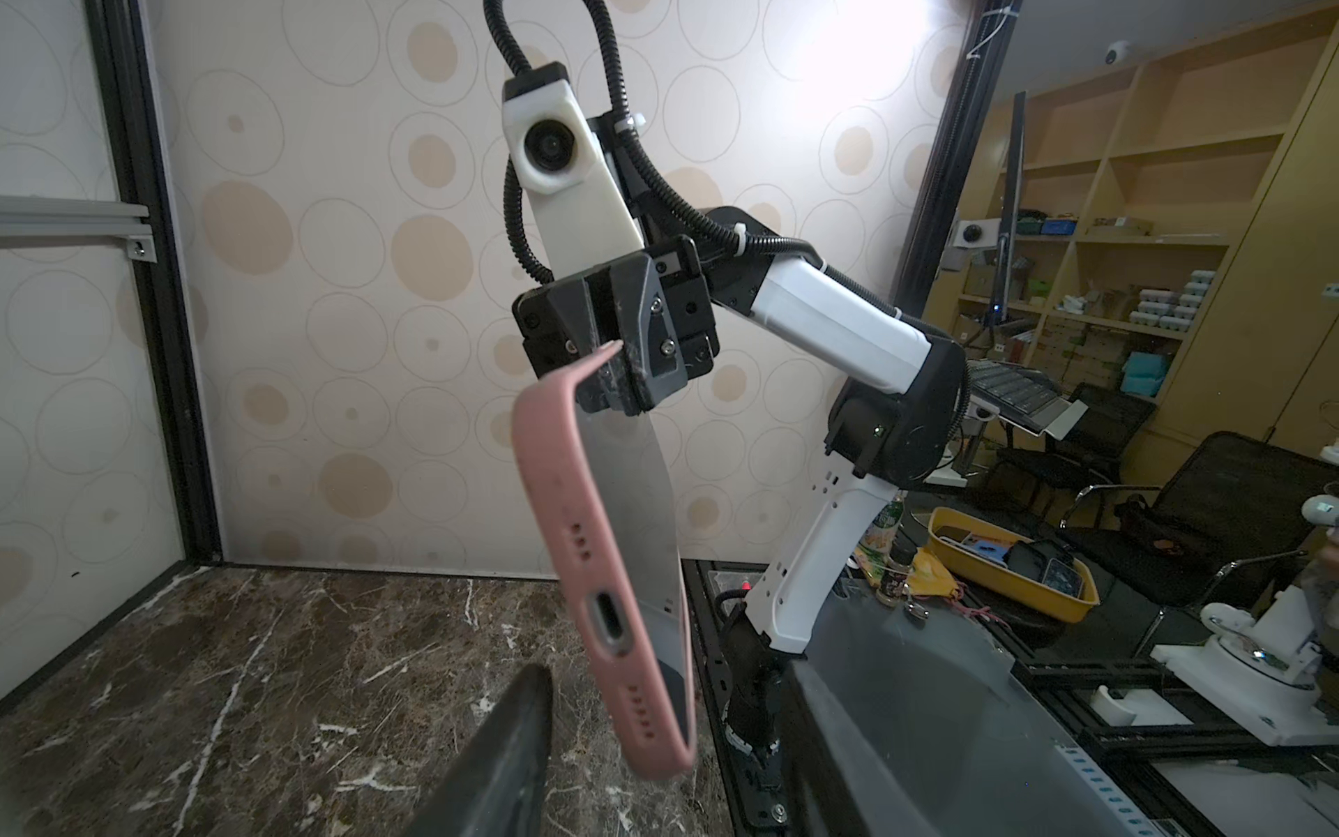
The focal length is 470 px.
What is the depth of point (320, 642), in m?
0.574
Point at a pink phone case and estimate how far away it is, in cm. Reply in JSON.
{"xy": [546, 437], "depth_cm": 7.1}
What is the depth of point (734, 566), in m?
0.852
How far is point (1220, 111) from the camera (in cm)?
254.3
